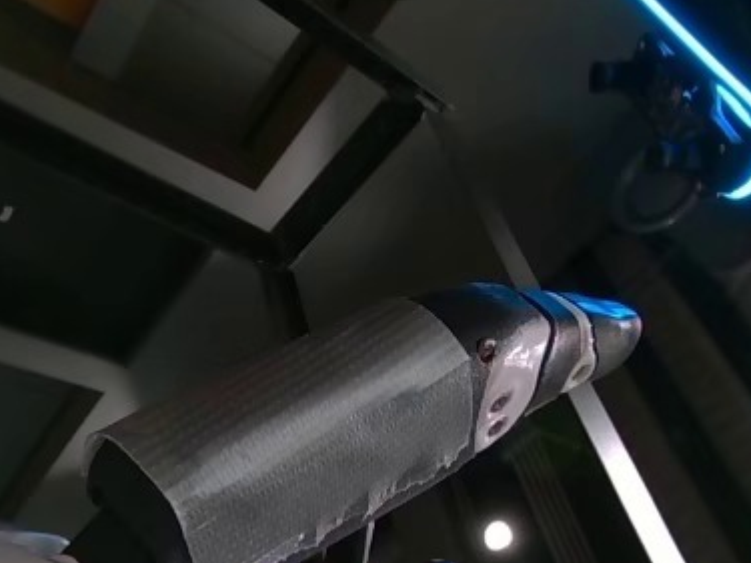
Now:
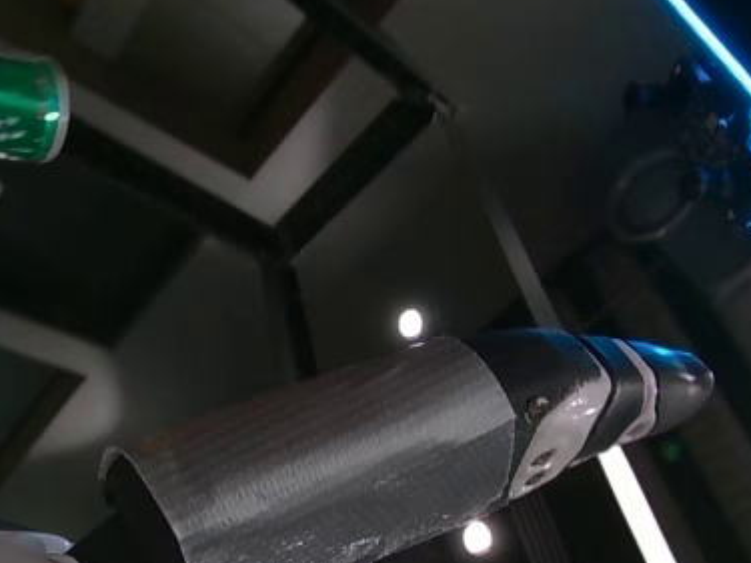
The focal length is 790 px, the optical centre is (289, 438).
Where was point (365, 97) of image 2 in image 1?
[357, 100]
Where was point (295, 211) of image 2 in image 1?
[290, 215]
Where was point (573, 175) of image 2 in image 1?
[578, 169]
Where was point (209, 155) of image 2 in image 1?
[213, 168]
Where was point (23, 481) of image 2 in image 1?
[44, 500]
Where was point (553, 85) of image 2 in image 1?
[553, 80]
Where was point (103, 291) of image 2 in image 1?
[115, 308]
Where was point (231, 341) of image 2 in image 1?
[244, 352]
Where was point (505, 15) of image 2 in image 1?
[501, 13]
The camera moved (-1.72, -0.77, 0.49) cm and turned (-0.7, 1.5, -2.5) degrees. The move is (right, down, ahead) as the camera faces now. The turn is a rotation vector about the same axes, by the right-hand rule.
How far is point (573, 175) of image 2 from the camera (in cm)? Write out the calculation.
In image 1: (578, 169)
Lens distortion: small
Without the rotation = (578, 169) rotated by (0.7, -1.5, 2.5) degrees = (567, 173)
Disparity in x = 567 - 573 = -6 px, too small to triangulate
Depth ≈ 326.2 cm
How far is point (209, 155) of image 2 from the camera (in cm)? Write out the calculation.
In image 1: (213, 168)
Lens distortion: small
Without the rotation = (213, 168) rotated by (0.7, -1.5, 2.5) degrees = (204, 153)
Disparity in x = 204 - 209 = -5 px, too small to triangulate
Depth ≈ 311.0 cm
